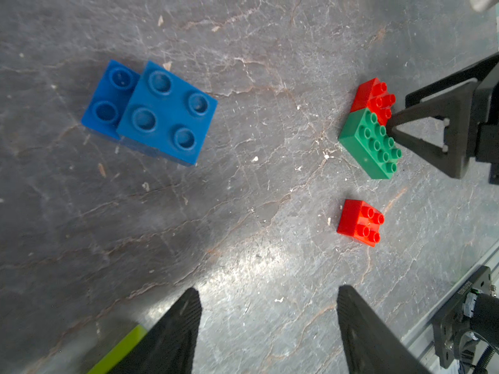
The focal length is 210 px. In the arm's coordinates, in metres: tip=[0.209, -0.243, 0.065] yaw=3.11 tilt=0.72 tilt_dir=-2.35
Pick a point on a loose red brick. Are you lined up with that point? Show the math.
Loose red brick: pixel (359, 222)
Where the gripper would land if it went straight down: (225, 264)
Offset right in the image ≈ 0.113 m
Offset up in the image ≈ 0.021 m
Image right, in the arm's axes = (cos(yaw), sin(yaw)) = (cos(3.11), sin(3.11)) = (-1.000, 0.032)
Image up, in the arm's axes = (-sin(yaw), cos(yaw)) = (-0.032, -1.000)
Move = offset right × image right + offset up × image up = 0.113 × (-1.000, 0.032) + 0.021 × (-0.032, -1.000) = (-0.114, -0.017) m
Target = tip + move = (0.209, -0.243) + (-0.114, -0.017) = (0.095, -0.260) m
Distance to move = √((-0.114)² + (-0.017)²) = 0.115 m
Lined up (within 0.02 m)? 0.115 ≥ 0.02, so no
